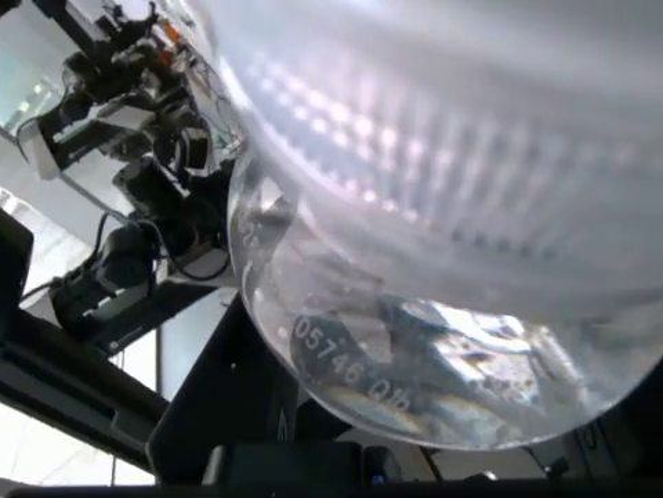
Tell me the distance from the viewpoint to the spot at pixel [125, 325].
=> 65.5 centimetres
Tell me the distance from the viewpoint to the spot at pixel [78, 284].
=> 62.1 centimetres
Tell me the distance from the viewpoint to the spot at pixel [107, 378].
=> 31.8 centimetres
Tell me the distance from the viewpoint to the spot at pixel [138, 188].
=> 59.2 centimetres
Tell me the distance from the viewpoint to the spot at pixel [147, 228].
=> 62.1 centimetres
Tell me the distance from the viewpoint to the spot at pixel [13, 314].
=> 25.8 centimetres
